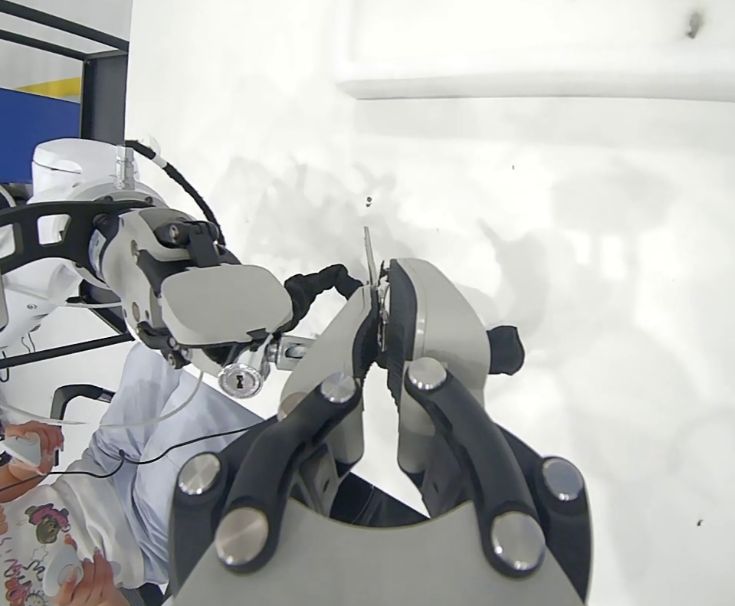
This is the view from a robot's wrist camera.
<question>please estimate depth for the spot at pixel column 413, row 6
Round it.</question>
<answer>The camera is 0.26 m from the spot at pixel column 413, row 6.</answer>
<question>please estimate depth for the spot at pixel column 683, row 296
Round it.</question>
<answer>The camera is 0.22 m from the spot at pixel column 683, row 296.</answer>
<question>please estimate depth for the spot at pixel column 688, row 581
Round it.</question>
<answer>The camera is 0.24 m from the spot at pixel column 688, row 581.</answer>
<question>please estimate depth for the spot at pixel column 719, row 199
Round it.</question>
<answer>The camera is 0.20 m from the spot at pixel column 719, row 199.</answer>
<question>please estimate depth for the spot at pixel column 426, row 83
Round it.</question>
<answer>The camera is 0.27 m from the spot at pixel column 426, row 83.</answer>
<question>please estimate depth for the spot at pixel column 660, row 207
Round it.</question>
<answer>The camera is 0.22 m from the spot at pixel column 660, row 207.</answer>
